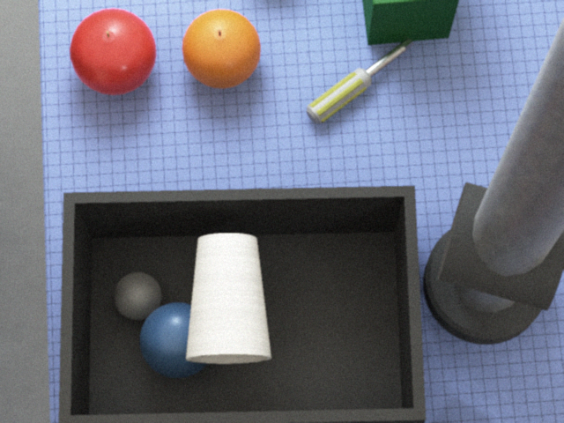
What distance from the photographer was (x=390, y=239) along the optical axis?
1.372 meters

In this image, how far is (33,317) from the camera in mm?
2176

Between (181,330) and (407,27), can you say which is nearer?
(181,330)

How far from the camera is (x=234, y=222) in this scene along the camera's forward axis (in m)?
1.330

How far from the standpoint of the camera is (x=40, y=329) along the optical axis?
2.171 metres

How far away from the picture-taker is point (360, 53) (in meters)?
1.426

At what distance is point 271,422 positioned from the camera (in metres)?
1.209

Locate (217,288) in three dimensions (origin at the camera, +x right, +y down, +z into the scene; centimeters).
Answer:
(-5.4, 6.5, 124.4)

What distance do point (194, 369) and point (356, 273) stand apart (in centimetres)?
17.9

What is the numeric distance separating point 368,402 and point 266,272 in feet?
0.495

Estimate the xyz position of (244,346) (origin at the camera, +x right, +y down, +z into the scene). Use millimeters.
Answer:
(-31, 112, 1230)

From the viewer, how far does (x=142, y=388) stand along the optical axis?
1335 mm

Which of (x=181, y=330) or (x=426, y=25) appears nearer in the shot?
(x=181, y=330)

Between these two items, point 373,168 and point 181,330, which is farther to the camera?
point 373,168

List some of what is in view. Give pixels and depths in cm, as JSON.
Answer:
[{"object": "cup", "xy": [227, 302], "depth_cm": 123.9}]

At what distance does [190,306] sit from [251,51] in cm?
24.5

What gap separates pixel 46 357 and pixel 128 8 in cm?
85.1

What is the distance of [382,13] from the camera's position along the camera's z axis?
1356mm
